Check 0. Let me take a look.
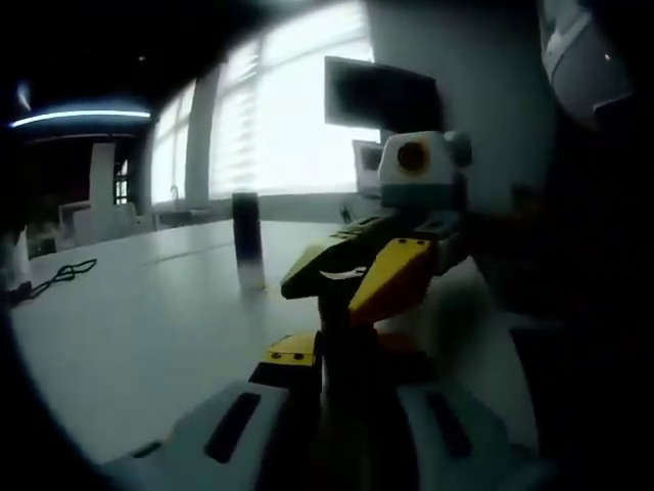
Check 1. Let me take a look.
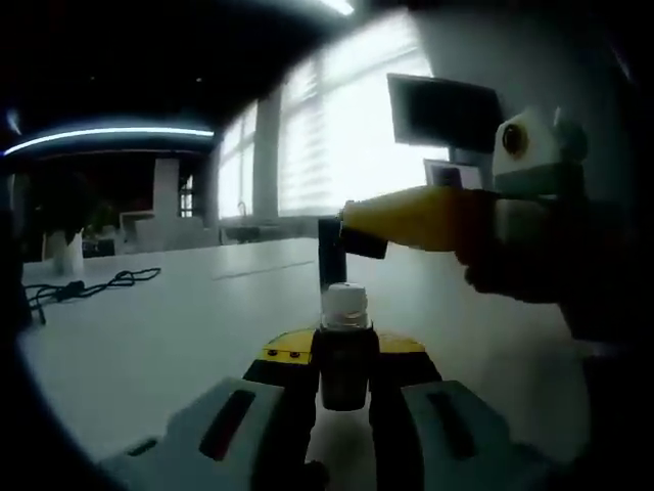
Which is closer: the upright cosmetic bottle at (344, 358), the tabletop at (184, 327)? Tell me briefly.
The upright cosmetic bottle is nearer.

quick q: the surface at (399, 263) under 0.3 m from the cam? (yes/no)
No.

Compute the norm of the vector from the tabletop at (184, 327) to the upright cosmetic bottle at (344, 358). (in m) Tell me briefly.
Estimated: 0.223 m.

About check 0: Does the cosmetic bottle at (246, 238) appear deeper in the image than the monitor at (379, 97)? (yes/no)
No.

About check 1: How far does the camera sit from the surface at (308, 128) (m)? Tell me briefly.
That's 1.902 m.

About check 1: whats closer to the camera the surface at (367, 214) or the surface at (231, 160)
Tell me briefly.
The nearer one is the surface at (367, 214).

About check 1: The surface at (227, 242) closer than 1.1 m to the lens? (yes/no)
No.

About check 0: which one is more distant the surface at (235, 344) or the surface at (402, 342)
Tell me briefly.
The more distant is the surface at (235, 344).

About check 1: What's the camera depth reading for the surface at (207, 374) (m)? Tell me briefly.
The depth is 0.130 m.

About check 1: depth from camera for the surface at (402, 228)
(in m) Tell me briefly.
Close to 0.076 m.

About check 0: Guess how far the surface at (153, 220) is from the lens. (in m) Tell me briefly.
1.935 m, roughly.

